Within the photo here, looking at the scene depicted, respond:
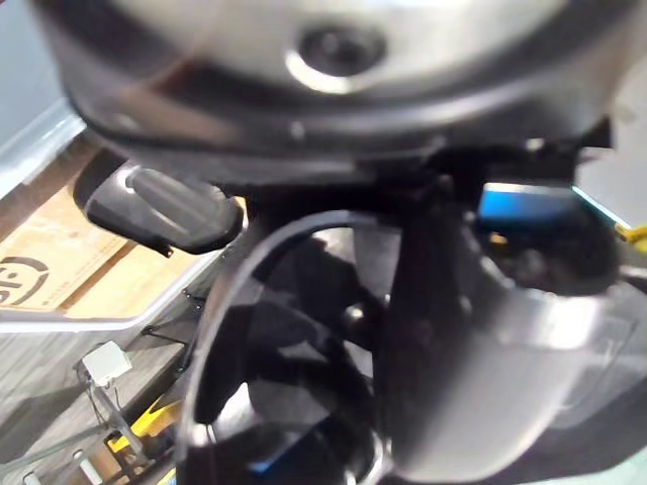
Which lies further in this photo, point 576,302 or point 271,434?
point 271,434

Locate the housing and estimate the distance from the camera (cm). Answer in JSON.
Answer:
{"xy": [302, 333], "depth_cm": 9.3}

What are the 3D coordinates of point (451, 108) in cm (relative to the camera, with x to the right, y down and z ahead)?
(1.7, -2.3, 4.6)

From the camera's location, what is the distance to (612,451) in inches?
6.09

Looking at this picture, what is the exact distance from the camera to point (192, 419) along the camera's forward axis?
0.081m

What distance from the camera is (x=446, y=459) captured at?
2.38 inches

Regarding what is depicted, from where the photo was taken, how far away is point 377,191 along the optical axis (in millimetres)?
63

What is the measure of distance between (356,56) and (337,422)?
97 millimetres

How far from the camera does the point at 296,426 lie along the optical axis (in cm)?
9.6

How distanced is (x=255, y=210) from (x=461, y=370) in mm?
61

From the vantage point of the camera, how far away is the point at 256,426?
0.094 meters

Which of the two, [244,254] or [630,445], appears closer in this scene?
[244,254]

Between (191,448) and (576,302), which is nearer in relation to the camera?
(576,302)

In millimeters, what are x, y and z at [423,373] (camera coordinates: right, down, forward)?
(16, 21, 58)

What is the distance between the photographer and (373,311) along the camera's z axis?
90 millimetres

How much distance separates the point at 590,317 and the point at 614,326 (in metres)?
0.127

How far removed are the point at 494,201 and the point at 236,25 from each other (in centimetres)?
4.6

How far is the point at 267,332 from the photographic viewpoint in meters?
0.091
